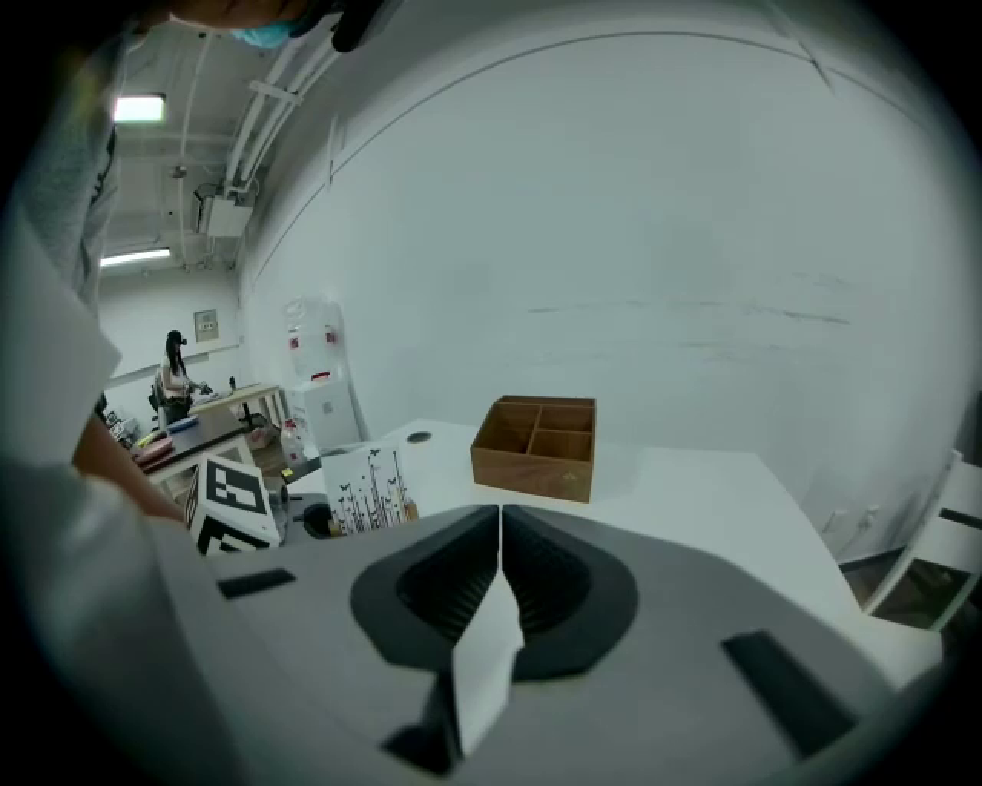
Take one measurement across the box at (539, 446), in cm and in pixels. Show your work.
True span ≈ 19.6 cm
Edges: (473, 443), (592, 450)
Span in the image = sqrt((592 - 473)^2 + (450 - 443)^2) = 119 px
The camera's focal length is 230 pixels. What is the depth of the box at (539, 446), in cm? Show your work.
Depth = focal length * true span / span in the image = 230 * 19.6 / 119 = 37.9 cm
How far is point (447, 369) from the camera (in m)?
0.857
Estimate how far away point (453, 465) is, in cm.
44.8
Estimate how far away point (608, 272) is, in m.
0.537
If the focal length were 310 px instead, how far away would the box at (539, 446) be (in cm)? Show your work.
Depth = focal length * true span / span in the image = 310 * 19.6 / 119 = 51.1 cm
